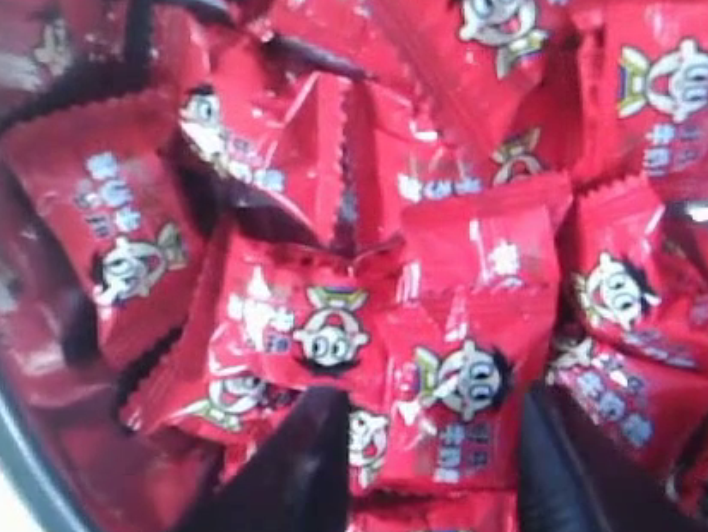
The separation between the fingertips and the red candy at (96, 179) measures 0.072 m.
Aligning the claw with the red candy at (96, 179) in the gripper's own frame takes 0.056 m left and 0.029 m up.
